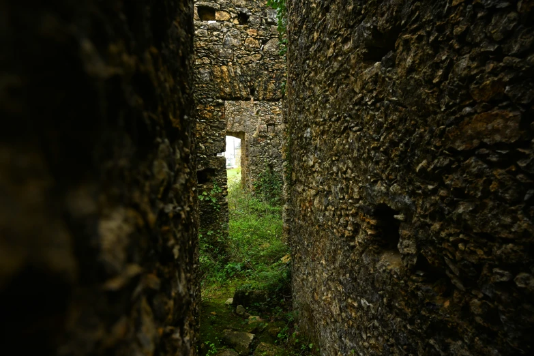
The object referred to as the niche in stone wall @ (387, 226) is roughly 0.27 metres long.
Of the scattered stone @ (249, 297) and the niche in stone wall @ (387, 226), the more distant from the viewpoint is the scattered stone.
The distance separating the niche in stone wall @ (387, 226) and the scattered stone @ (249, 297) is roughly 2.01 metres.
